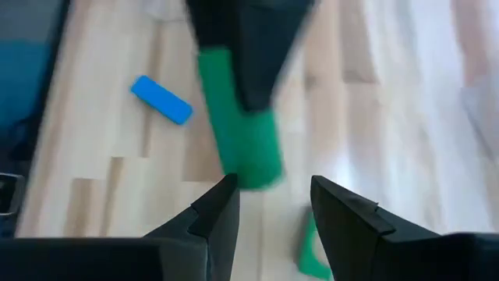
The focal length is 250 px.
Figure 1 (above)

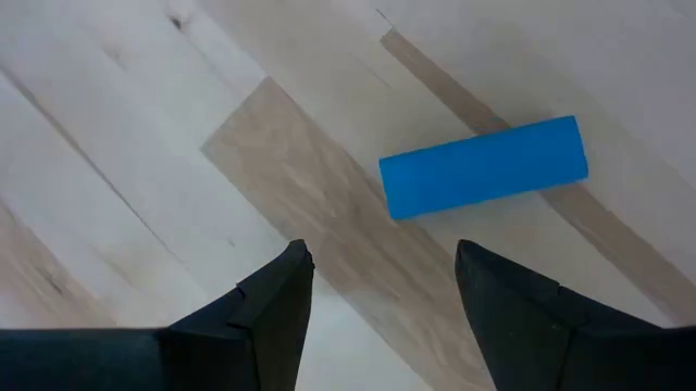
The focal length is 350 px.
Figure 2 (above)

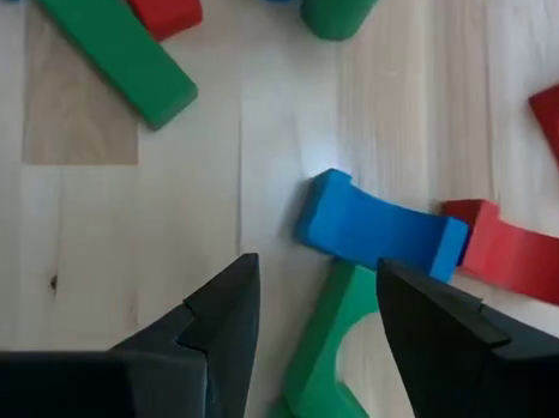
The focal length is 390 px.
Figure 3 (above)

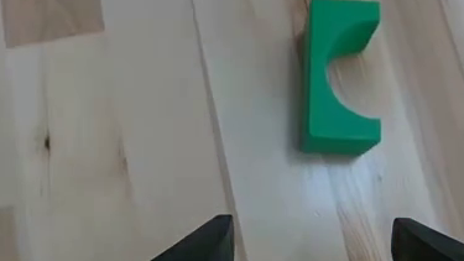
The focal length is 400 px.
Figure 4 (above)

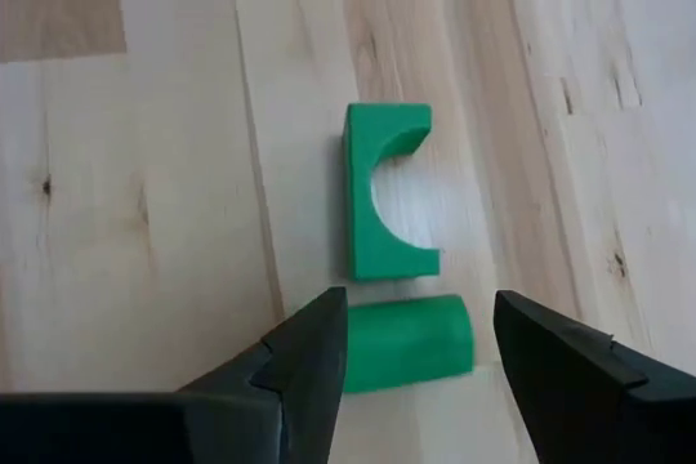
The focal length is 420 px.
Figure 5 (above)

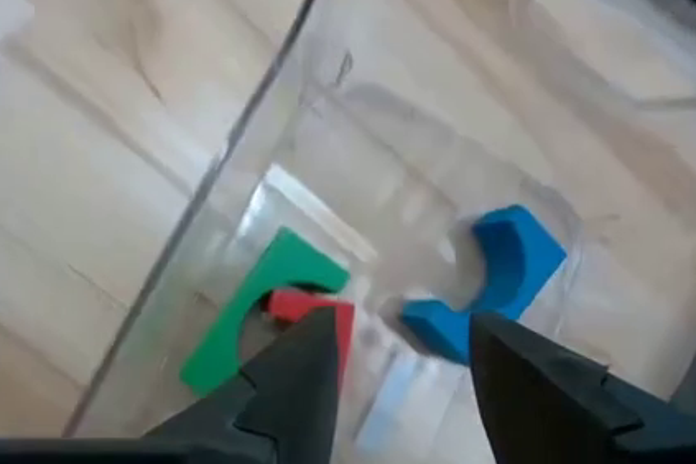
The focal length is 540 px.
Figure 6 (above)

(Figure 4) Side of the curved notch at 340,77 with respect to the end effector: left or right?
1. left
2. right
2.
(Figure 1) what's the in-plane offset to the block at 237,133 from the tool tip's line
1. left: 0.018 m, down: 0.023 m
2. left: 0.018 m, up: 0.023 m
2.
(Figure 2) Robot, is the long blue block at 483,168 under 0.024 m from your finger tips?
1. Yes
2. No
2.
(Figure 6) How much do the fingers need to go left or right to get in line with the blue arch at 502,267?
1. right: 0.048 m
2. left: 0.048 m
1.
